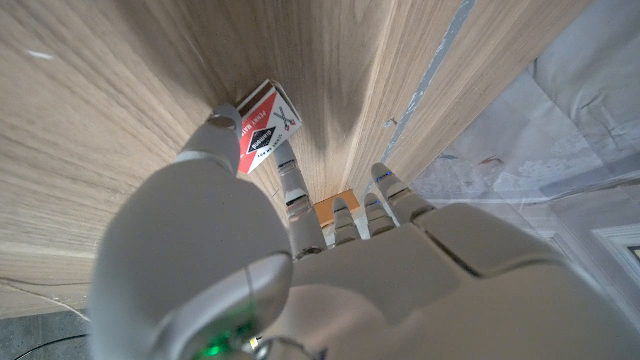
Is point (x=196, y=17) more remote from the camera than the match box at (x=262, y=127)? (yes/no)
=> no
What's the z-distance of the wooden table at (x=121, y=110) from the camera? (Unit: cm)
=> roughly 10.8 centimeters
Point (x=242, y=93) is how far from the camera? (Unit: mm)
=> roughly 135 millimeters
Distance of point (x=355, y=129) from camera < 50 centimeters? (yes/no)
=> yes
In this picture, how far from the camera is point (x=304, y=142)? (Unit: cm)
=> roughly 21.5 centimeters
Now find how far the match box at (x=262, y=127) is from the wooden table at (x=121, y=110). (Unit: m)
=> roughly 0.068 meters
